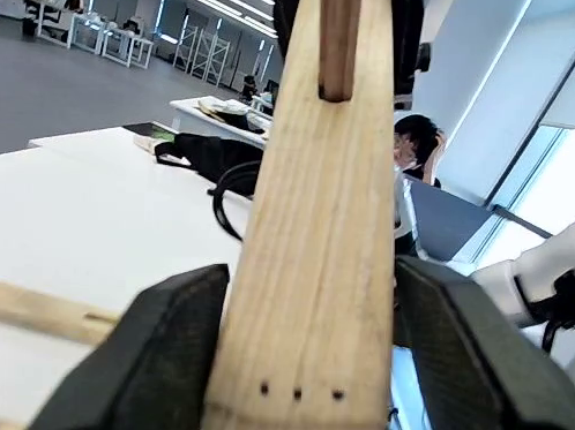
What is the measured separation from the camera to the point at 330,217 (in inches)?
3.89

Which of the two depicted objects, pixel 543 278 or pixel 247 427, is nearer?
pixel 247 427

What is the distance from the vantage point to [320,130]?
116mm

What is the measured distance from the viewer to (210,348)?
3.21 inches

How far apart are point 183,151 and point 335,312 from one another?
878 mm

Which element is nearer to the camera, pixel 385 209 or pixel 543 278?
pixel 385 209

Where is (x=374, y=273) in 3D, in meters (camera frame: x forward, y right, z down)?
(0.088, 0.023, 0.015)

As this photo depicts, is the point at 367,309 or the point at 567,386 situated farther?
the point at 367,309

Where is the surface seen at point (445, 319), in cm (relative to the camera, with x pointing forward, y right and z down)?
(6.6, 3.1, 2.1)

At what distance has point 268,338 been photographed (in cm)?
8.1

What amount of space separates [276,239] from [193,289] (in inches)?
1.14

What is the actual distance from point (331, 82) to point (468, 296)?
0.078 metres

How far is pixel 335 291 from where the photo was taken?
3.40 inches

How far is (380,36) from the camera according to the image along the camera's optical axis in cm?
14.1

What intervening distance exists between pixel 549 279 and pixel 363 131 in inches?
12.12

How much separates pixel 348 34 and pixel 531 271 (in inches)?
13.01

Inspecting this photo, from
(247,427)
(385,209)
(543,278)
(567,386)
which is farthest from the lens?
(543,278)

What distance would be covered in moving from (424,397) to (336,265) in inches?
1.46

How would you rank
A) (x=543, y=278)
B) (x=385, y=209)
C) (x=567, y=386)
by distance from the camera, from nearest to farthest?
(x=567, y=386) < (x=385, y=209) < (x=543, y=278)

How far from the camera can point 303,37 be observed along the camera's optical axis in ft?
0.464

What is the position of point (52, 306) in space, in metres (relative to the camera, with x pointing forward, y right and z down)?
(0.349, -0.238, 0.093)

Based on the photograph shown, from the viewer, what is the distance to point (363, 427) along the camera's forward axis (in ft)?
0.229

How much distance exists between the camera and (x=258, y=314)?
0.279 ft
